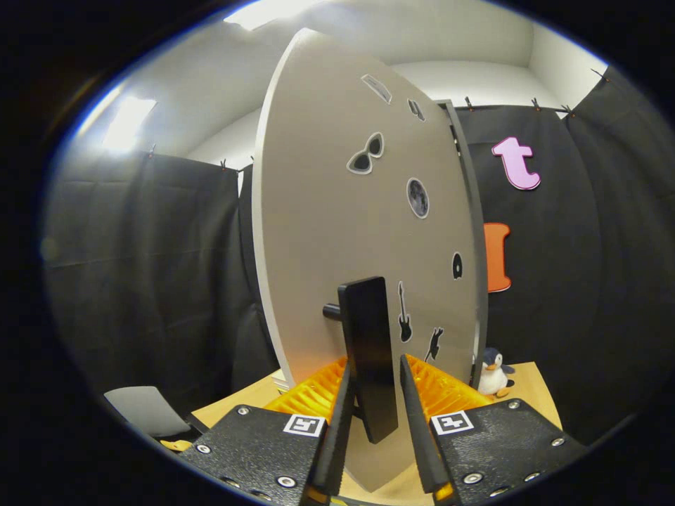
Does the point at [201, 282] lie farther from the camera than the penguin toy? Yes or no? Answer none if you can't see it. yes
